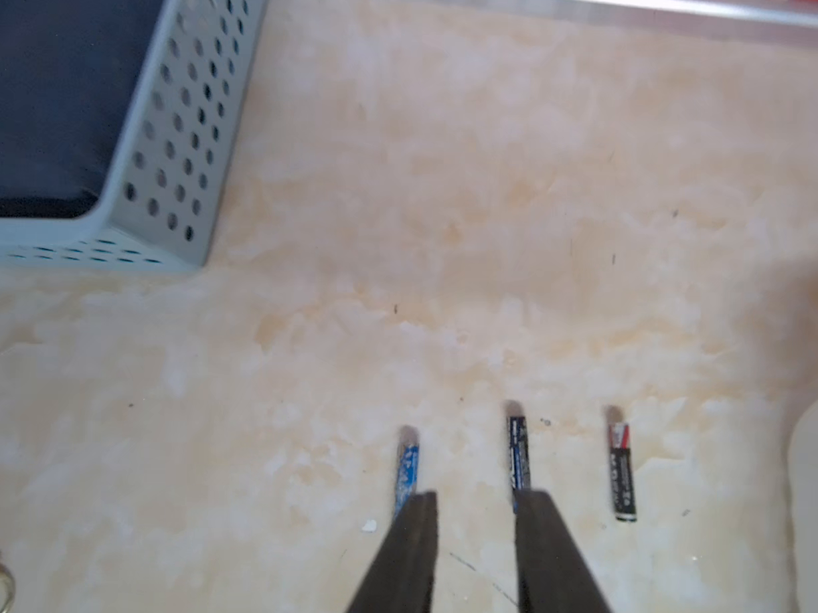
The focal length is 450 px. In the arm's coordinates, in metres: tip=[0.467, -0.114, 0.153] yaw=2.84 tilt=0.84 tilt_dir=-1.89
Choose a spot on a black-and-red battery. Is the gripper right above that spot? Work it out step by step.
Black-and-red battery: at (622, 469)
Going straight down, the gripper lands at: (468, 474)
Gap right in the image ≈ 0.077 m
Gap up in the image ≈ 0.003 m
Image right, in the arm's axes = (cos(yaw), sin(yaw)) = (cos(2.84), sin(2.84)) = (-0.955, 0.297)
Image up, in the arm's axes = (-sin(yaw), cos(yaw)) = (-0.297, -0.955)
Move = gap right × image right + gap up × image up = 0.077 × (-0.955, 0.297) + 0.003 × (-0.297, -0.955) = (-0.074, 0.020) m
Goal = tip + move = (0.467, -0.114) + (-0.074, 0.020) = (0.393, -0.094) m
Length of the move = √((-0.074)² + 0.020²) = 0.077 m
Lined up (within 0.02 m)? 0.077 ≥ 0.02, so no
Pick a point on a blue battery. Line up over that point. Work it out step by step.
Blue battery: at (406, 469)
Going straight down, the gripper lands at: (468, 474)
Gap right in the image ≈ -0.031 m
Gap up in the image ≈ 0.003 m
Image right, in the arm's axes = (cos(yaw), sin(yaw)) = (cos(2.84), sin(2.84)) = (-0.955, 0.297)
Image up, in the arm's axes = (-sin(yaw), cos(yaw)) = (-0.297, -0.955)
Move = gap right × image right + gap up × image up = -0.031 × (-0.955, 0.297) + 0.003 × (-0.297, -0.955) = (0.029, -0.012) m
Goal = tip + move = (0.467, -0.114) + (0.029, -0.012) = (0.496, -0.126) m
Length of the move = √(0.029² + (-0.012)²) = 0.031 m
Lined up before moving (within 0.02 m)? 0.031 ≥ 0.02, so no
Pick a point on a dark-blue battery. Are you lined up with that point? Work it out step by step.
Dark-blue battery: at (519, 456)
Going straight down, the gripper lands at: (468, 474)
Gap right in the image ≈ 0.025 m
Gap up in the image ≈ 0.009 m
Image right, in the arm's axes = (cos(yaw), sin(yaw)) = (cos(2.84), sin(2.84)) = (-0.955, 0.297)
Image up, in the arm's axes = (-sin(yaw), cos(yaw)) = (-0.297, -0.955)
Move = gap right × image right + gap up × image up = 0.025 × (-0.955, 0.297) + 0.009 × (-0.297, -0.955) = (-0.027, -0.001) m
Goal = tip + move = (0.467, -0.114) + (-0.027, -0.001) = (0.440, -0.115) m
Length of the move = √((-0.027)² + (-0.001)²) = 0.027 m
Lined up (within 0.02 m)? 0.027 ≥ 0.02, so no
